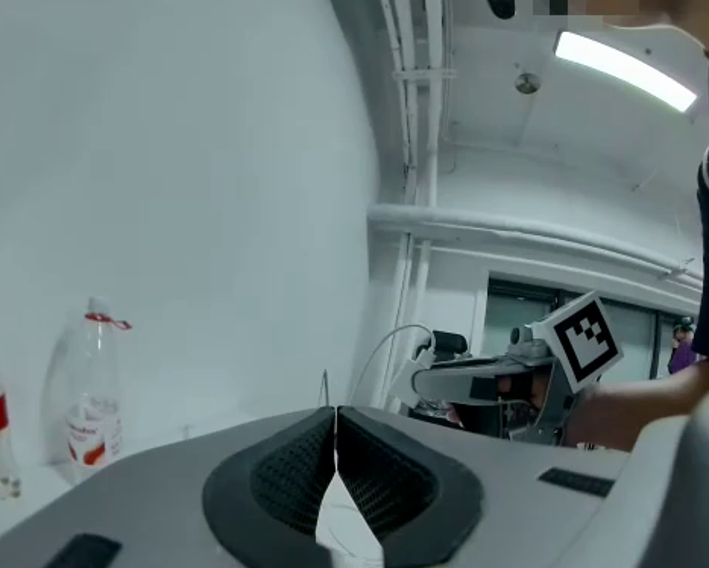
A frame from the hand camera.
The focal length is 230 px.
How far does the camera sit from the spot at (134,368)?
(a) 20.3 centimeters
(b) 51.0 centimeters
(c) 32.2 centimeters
c

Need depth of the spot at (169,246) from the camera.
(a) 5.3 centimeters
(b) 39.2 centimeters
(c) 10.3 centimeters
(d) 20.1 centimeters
b

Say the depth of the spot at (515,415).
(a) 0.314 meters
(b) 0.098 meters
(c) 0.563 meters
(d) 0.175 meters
d

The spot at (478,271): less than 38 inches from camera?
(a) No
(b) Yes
a

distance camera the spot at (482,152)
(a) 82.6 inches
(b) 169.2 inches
a

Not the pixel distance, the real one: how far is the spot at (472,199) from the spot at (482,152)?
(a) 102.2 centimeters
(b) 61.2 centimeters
b

